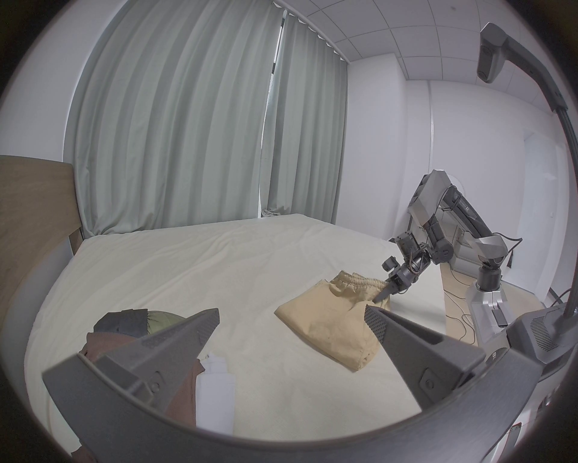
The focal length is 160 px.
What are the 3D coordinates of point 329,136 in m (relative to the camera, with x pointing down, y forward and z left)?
(-1.230, 1.795, -0.520)

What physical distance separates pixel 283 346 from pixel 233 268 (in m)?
0.365

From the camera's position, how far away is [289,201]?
5.697 feet

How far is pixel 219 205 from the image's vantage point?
1.225 m

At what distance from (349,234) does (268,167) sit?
950mm

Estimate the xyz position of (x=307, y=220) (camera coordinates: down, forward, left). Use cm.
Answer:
(-11.5, 158.4, -18.6)

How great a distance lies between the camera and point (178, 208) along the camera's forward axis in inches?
39.11

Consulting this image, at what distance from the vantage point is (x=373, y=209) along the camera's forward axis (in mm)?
2030

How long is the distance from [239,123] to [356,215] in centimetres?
188.2

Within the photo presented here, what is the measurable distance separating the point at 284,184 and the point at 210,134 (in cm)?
85.7

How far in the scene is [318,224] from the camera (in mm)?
1457

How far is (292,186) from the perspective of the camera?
1.685 m

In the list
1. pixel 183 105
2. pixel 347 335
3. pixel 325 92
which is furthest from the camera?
pixel 325 92

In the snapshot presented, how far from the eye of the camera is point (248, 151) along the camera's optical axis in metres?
1.227

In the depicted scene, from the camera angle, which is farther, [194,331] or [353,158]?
[353,158]

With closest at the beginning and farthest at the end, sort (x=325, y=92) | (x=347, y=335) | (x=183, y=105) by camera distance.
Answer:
(x=347, y=335) → (x=183, y=105) → (x=325, y=92)

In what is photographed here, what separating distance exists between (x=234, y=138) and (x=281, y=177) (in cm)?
58.8

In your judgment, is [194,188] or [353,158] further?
[353,158]

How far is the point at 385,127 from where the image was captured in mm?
1687

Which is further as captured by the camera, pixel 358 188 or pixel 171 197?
pixel 358 188

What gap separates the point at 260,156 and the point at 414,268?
138.1 cm

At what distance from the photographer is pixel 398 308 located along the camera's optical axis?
1.363 ft

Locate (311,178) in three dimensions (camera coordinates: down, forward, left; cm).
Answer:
(-66.7, 188.5, -28.5)
